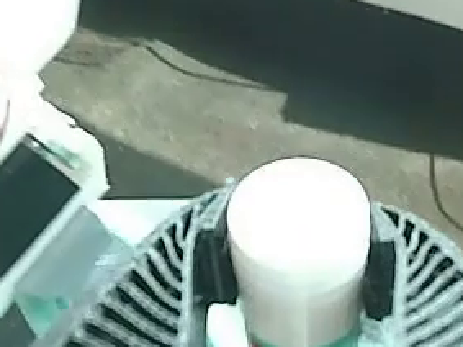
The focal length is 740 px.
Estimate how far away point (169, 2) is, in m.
0.598
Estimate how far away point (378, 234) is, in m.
0.116
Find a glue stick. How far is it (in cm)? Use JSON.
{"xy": [300, 213], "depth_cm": 11.3}
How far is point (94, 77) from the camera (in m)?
0.534
